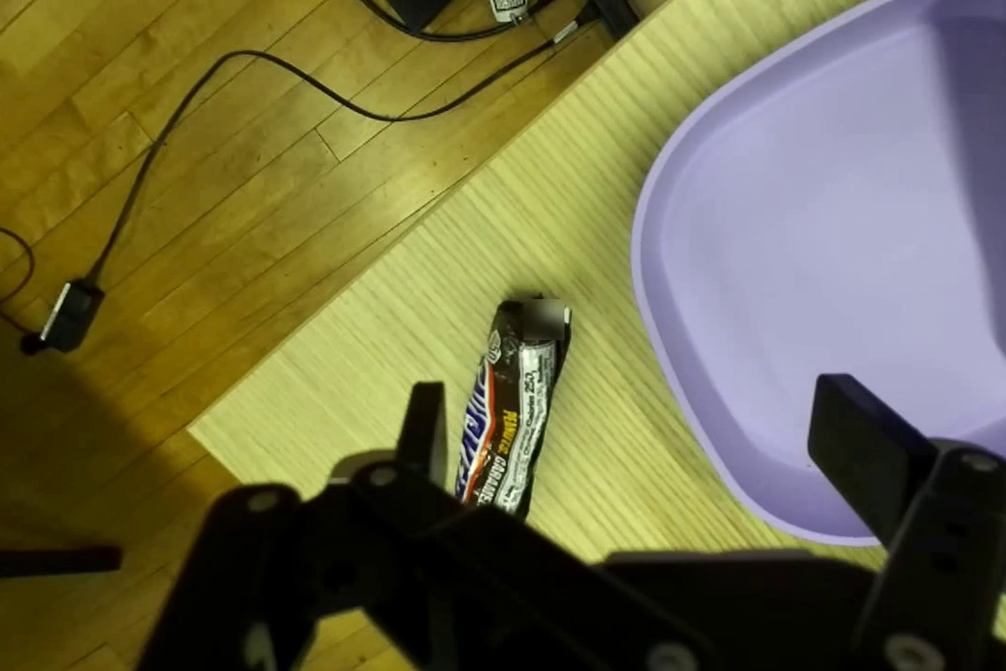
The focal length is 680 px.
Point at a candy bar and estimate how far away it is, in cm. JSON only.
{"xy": [511, 411], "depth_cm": 25.2}
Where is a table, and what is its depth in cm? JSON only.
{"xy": [375, 344], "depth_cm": 27.1}
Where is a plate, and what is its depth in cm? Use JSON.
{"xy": [813, 234], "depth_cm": 25.0}
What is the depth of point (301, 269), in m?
1.008
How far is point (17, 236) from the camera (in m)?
1.014
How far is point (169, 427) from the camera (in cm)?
109.6
